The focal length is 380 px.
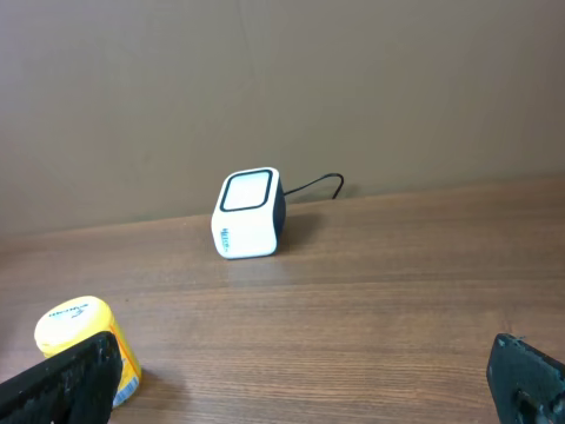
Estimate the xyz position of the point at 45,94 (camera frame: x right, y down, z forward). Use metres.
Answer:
(-0.429, -0.213, 0.713)

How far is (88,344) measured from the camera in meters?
0.086

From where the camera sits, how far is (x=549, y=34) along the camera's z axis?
477mm

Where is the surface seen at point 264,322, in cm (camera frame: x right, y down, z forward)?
(-1.9, 11.6, 40.5)

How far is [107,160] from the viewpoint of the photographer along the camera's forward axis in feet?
2.449

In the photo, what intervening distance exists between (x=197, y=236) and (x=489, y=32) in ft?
1.735

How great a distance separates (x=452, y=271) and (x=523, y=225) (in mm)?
126

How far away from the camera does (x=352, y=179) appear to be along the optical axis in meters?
0.640

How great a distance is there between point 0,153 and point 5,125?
6.7 centimetres

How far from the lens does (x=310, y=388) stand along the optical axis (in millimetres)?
314

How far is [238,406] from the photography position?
0.315m

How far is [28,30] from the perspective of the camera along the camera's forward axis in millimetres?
665

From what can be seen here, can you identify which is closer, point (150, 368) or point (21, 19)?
point (150, 368)

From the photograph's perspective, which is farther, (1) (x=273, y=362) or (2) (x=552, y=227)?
(2) (x=552, y=227)

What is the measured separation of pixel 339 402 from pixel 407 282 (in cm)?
16.0

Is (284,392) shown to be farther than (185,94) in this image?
No

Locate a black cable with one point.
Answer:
(341, 180)

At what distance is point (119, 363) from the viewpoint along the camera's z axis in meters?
0.098
